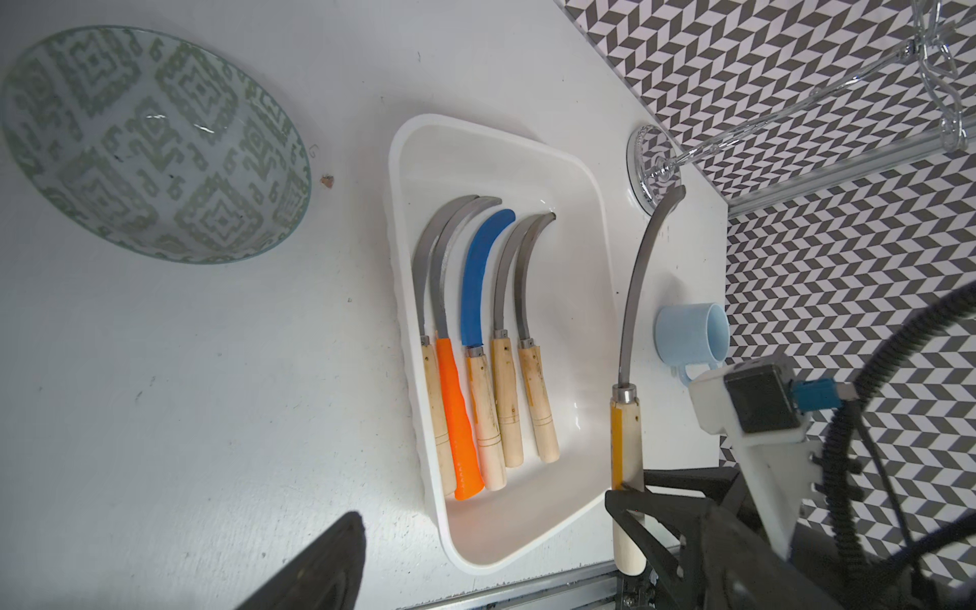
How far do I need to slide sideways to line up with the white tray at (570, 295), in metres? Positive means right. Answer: 0.077
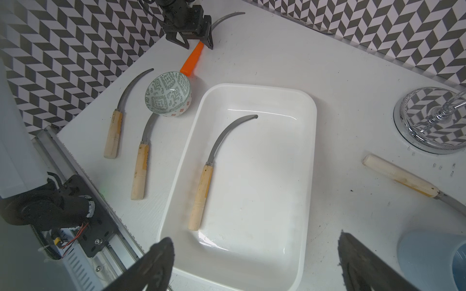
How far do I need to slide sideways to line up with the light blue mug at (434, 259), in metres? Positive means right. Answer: 0.309
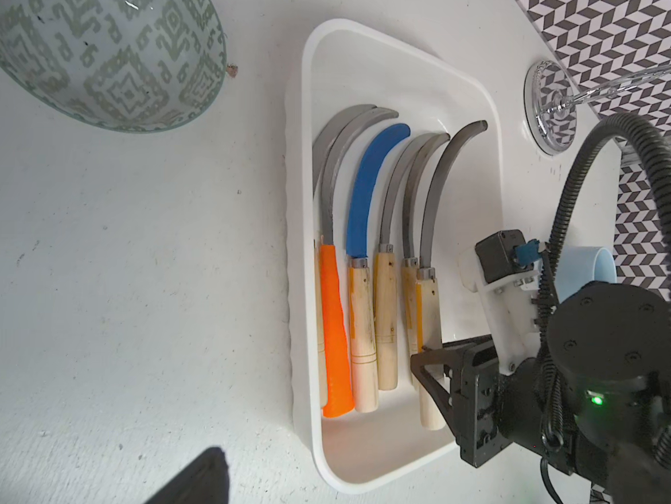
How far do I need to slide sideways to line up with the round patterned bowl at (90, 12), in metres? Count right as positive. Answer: -0.198
